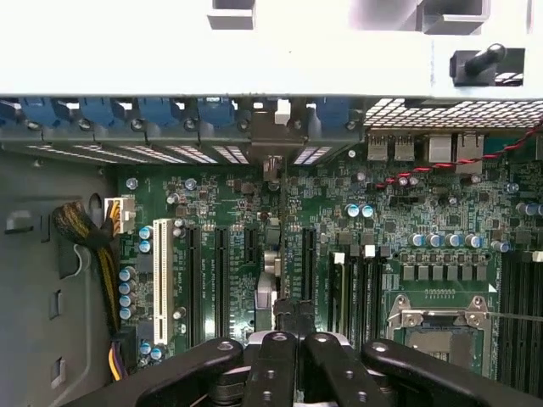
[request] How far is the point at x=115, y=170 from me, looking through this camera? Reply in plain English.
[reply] Roughly 23.4 cm from the viewpoint.
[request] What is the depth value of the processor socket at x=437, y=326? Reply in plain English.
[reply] That's 23.7 cm.
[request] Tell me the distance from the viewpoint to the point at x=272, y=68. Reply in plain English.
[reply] I'd estimate 8.5 cm.
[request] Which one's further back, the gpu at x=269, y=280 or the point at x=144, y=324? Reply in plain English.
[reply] The point at x=144, y=324, it's more distant.
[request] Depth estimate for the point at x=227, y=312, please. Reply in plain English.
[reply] I'd estimate 23.8 cm.
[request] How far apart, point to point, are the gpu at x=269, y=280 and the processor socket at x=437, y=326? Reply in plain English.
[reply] They're about 14.3 cm apart.
